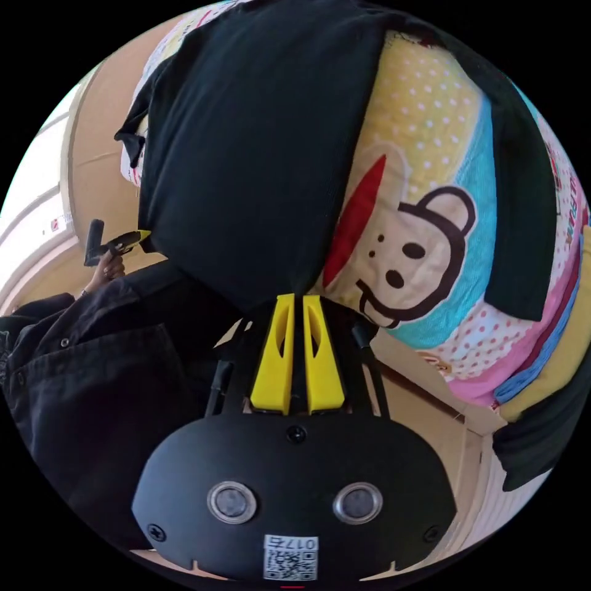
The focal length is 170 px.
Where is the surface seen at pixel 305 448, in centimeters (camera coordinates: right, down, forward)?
(0.3, 4.4, 4.0)

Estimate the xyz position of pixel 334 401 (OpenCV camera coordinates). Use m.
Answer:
(0.015, 0.038, 0.059)

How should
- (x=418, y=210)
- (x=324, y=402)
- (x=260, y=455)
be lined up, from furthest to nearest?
1. (x=418, y=210)
2. (x=324, y=402)
3. (x=260, y=455)

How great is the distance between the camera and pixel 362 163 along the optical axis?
0.136m

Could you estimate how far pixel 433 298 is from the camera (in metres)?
0.166

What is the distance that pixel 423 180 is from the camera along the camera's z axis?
0.379 ft

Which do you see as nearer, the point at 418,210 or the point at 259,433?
the point at 259,433

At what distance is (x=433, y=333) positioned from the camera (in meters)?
0.183

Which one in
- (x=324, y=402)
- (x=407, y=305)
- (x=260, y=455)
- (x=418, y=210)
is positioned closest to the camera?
(x=260, y=455)

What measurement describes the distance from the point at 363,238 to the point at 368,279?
0.049 m

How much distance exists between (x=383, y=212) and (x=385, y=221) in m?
0.011

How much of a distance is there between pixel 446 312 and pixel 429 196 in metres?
0.136

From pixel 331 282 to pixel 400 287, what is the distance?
90mm

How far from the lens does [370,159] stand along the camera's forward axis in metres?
0.130

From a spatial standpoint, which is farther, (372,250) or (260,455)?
(372,250)

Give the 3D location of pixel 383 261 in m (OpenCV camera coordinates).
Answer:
(0.100, -0.046, 0.175)

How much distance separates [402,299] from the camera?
18.5 cm

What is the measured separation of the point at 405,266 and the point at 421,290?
0.121ft

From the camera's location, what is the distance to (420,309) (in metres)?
0.180

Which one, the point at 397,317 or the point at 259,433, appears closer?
the point at 259,433

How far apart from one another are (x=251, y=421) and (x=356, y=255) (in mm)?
192

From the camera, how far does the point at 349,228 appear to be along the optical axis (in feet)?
0.589

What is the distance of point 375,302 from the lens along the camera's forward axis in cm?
20.8
